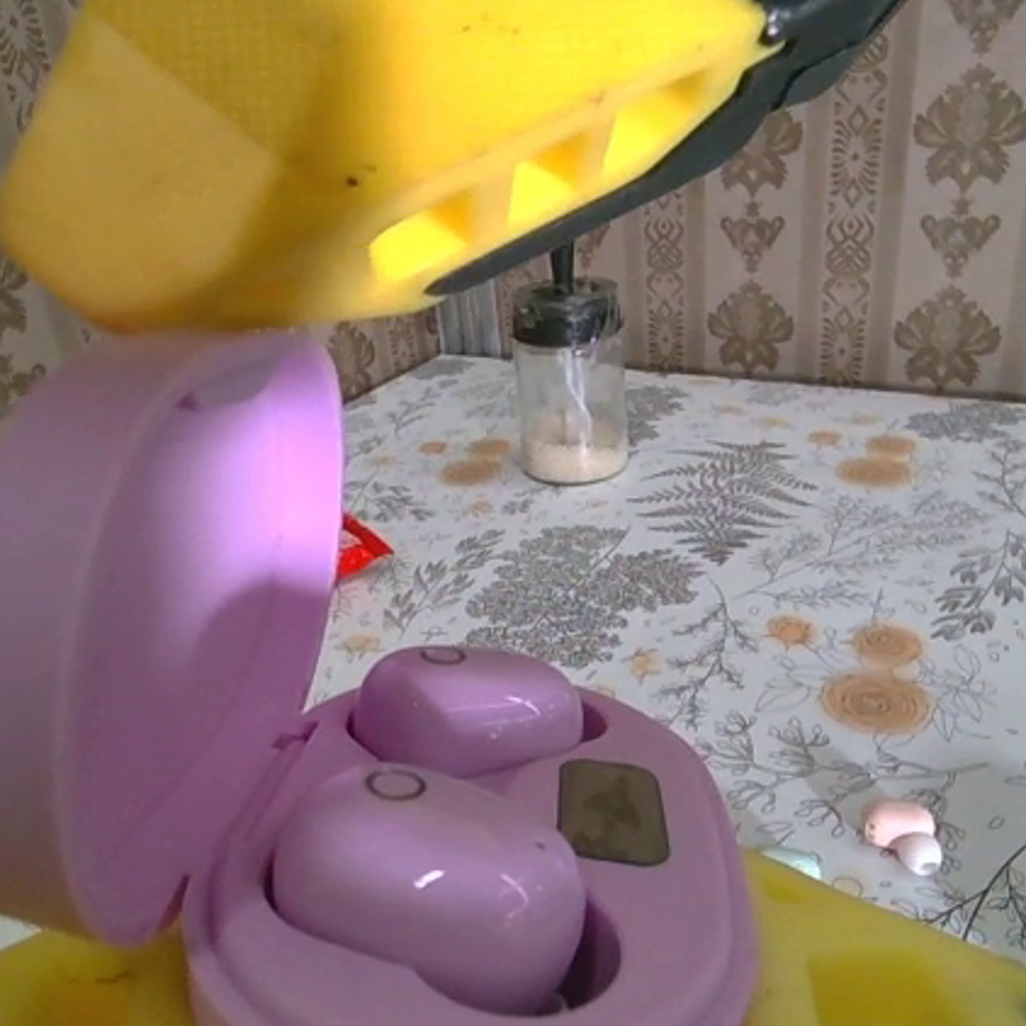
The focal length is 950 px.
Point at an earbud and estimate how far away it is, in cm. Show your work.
Location: (409, 864)
Edges: (291, 814), (577, 943)
Size in pixels = sqrt((577 - 291)^2 + (943 - 814)^2) = 314 px
True size ≈ 2.0 cm
Depth = focal length * true size / size in pixels = 950 * 2.0 / 314 = 6.1 cm
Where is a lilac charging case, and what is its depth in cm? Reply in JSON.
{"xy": [220, 448], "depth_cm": 8.0}
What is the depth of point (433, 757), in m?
0.080
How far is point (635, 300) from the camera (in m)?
0.781
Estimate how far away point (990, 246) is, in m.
0.620
